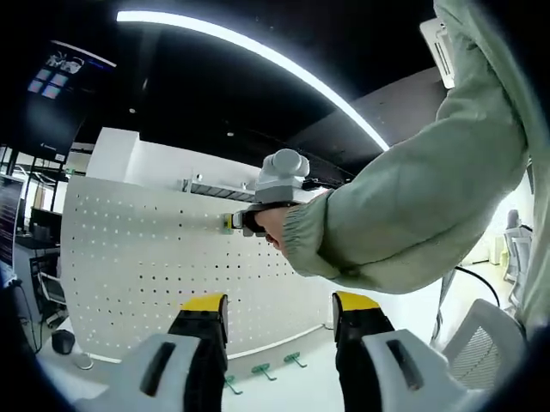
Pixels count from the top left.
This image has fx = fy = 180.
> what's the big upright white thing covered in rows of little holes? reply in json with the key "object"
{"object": "pegboard"}
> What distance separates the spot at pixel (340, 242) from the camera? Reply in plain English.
I'd say 14.3 cm.
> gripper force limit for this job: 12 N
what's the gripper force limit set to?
12 N
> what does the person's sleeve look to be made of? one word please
fabric
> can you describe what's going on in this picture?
someone in a pale long-sleeved top is reaching across with a hand on a grey and white device, in front of a white board dotted with holes. two gripper fingers with yellow tips stick up from the bottom of the view. it looks like an indoor workspace with a dark ceiling and a bright strip light.
